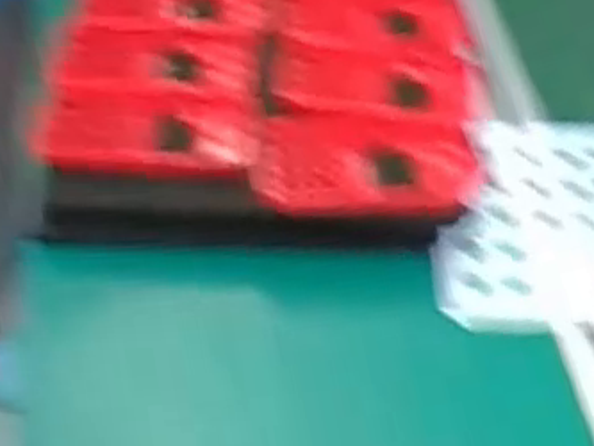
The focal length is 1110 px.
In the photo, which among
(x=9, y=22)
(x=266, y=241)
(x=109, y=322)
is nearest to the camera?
(x=266, y=241)

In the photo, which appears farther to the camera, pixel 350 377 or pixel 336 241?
pixel 350 377

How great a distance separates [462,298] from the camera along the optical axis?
653 millimetres

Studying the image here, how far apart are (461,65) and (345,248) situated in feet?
0.515

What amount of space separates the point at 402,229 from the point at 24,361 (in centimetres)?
93.4

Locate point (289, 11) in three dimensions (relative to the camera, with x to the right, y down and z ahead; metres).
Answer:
(-0.005, -0.145, 0.756)

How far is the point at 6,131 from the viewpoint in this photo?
1.205m

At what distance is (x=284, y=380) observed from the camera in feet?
4.968

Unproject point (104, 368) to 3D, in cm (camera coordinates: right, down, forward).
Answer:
(-25.2, 19.0, 145.3)

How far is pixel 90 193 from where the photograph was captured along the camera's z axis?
64.7cm

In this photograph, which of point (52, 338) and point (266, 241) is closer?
point (266, 241)

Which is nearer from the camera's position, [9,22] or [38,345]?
[9,22]

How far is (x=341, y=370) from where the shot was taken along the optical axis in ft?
5.009

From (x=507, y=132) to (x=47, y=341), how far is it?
87.4 centimetres

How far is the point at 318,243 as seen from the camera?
0.674 meters

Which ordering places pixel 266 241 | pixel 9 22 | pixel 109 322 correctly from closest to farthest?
pixel 266 241
pixel 9 22
pixel 109 322

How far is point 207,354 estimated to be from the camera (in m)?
1.437

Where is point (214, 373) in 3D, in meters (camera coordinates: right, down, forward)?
(-0.108, 0.198, 1.460)

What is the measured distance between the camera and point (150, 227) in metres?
0.649

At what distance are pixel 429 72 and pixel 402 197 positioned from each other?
12.2 centimetres

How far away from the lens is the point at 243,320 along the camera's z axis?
1443 millimetres

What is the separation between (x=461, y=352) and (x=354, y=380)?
16.5 centimetres

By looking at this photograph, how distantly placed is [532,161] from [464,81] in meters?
0.070
